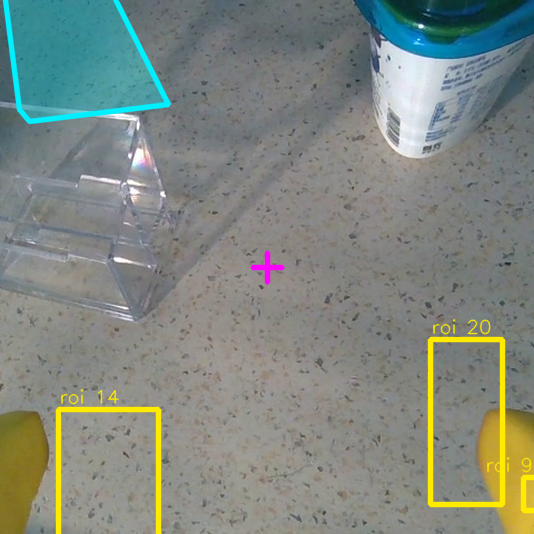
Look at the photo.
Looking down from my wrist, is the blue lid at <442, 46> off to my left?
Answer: No.
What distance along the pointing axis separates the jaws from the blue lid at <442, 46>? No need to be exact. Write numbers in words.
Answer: Four inches.
